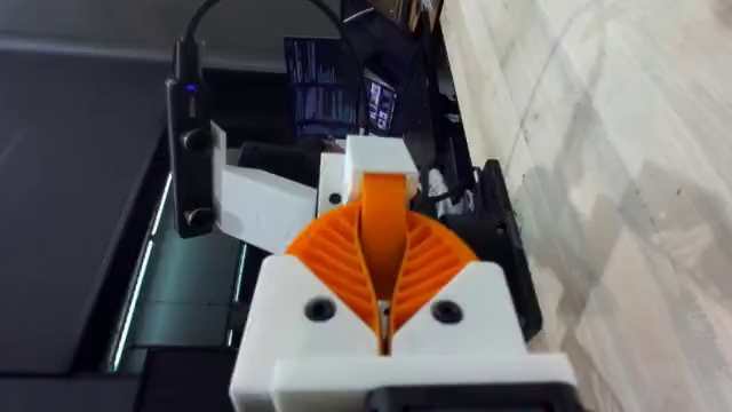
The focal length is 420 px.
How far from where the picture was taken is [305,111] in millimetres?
2247

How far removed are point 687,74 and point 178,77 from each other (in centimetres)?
31.1

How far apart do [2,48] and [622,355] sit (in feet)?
14.512

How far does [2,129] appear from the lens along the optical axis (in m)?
2.828

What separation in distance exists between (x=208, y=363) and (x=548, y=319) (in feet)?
5.016

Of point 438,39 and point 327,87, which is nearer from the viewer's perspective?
point 438,39

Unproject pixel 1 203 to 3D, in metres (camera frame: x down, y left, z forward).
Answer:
(0.018, 2.219, 2.509)

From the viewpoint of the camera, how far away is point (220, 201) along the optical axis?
0.324 metres

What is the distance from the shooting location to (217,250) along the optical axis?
3.761 m

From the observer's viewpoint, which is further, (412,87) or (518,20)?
(412,87)

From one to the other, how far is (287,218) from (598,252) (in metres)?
0.222

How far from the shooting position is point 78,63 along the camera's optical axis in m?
3.333

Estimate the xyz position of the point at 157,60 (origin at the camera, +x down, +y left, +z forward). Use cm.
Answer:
(-115.5, 175.9, 344.1)

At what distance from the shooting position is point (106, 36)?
3.267 metres

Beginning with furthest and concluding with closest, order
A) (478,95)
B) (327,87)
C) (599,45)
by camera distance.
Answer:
(327,87) → (478,95) → (599,45)

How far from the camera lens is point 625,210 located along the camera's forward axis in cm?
26.8

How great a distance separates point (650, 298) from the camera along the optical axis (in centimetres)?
24.1

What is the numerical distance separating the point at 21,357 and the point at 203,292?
5.128 ft

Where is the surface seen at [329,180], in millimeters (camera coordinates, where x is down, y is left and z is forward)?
(-14, 28, 289)

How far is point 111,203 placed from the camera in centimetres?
268.7

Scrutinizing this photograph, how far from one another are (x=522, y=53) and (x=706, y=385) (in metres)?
0.341

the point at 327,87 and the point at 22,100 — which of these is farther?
the point at 22,100

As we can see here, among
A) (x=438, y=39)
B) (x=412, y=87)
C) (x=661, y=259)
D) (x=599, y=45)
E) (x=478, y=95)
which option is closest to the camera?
(x=661, y=259)
